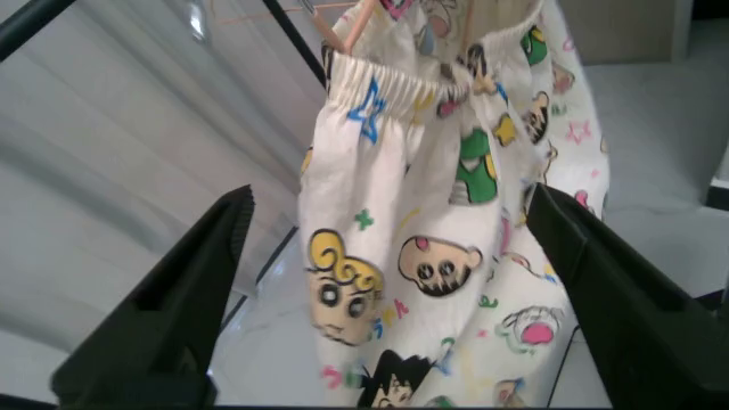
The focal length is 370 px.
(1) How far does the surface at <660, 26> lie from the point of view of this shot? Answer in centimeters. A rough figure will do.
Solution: 122 centimeters.
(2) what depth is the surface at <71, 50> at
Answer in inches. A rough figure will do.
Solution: 41 inches.
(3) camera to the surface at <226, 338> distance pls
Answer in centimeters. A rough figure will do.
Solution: 154 centimeters.
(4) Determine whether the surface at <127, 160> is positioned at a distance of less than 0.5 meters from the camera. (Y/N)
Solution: N.
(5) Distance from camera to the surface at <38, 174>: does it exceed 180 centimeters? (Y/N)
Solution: N.
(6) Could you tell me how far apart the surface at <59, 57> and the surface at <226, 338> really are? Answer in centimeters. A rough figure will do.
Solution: 114 centimeters.
